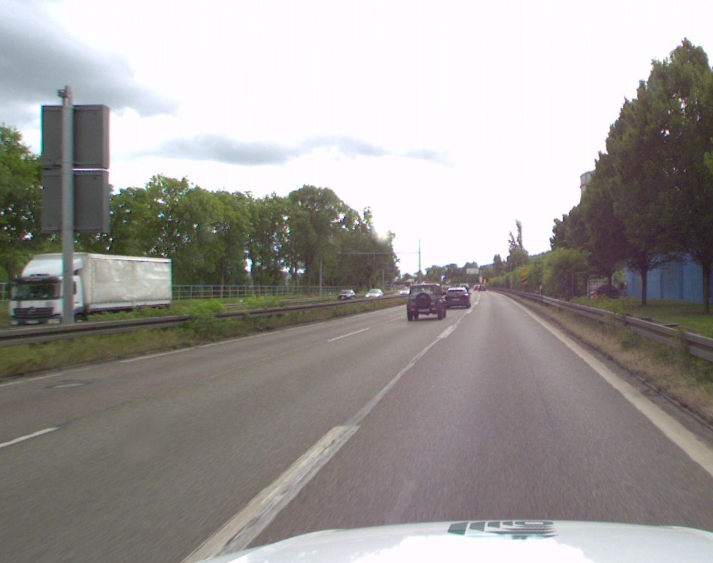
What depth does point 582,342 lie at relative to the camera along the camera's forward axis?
14985mm

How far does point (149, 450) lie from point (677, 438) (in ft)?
16.6

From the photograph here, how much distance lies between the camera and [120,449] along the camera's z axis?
6822mm

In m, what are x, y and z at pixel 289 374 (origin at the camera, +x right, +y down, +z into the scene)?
(-1.04, 1.62, 11.93)

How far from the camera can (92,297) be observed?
109ft

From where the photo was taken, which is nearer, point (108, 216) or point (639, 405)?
point (639, 405)

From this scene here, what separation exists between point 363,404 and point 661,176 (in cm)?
2466

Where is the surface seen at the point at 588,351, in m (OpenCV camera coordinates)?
(4.97, 1.49, 13.03)

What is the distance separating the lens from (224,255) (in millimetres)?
70739

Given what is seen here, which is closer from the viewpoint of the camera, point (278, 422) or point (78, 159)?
point (278, 422)

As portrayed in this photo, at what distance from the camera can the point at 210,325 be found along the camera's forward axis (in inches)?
844

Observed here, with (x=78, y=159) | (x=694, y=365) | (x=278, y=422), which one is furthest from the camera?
(x=78, y=159)

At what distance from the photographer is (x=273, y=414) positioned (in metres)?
8.29

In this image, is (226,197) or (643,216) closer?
(643,216)

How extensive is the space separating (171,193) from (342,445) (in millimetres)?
57934

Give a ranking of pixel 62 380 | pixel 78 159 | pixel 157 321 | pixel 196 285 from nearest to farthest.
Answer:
pixel 62 380 → pixel 78 159 → pixel 157 321 → pixel 196 285

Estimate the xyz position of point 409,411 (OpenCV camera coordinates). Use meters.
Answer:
(0.70, 1.55, 7.82)

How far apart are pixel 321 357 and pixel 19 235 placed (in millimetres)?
37279

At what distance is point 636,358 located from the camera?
1038 centimetres

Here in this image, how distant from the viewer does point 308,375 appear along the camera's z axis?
11.8 metres

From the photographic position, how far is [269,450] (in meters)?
6.42

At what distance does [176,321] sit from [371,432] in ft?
47.4

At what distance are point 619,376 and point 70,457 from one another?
7.32 metres
